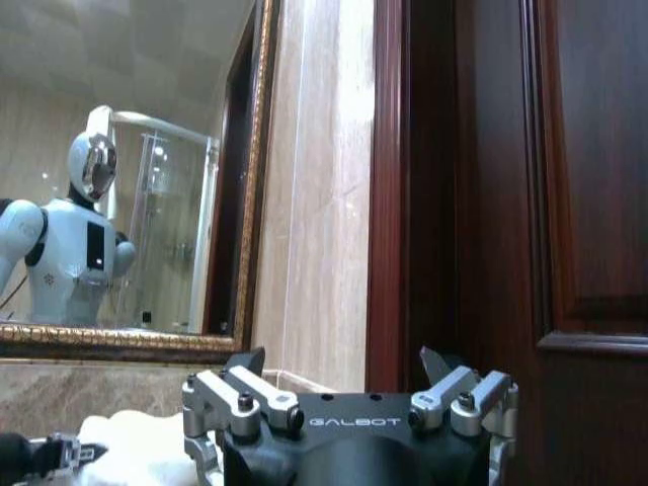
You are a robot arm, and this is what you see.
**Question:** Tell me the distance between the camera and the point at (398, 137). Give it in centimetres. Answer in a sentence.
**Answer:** I'd say 50.1 cm.

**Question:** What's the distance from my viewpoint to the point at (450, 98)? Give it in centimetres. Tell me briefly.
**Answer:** Depth: 55.0 cm.

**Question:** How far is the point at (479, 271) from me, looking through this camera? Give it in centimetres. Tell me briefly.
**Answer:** 47.3 cm.

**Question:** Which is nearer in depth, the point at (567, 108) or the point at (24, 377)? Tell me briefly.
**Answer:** The point at (567, 108).

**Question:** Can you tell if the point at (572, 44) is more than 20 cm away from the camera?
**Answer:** Yes.

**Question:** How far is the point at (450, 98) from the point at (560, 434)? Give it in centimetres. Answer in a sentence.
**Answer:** My estimate is 39.3 cm.

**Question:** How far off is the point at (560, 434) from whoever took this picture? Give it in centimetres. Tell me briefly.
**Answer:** 35.6 cm or so.

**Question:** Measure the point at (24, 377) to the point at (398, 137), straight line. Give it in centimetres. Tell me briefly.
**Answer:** Around 71.6 cm, point to point.

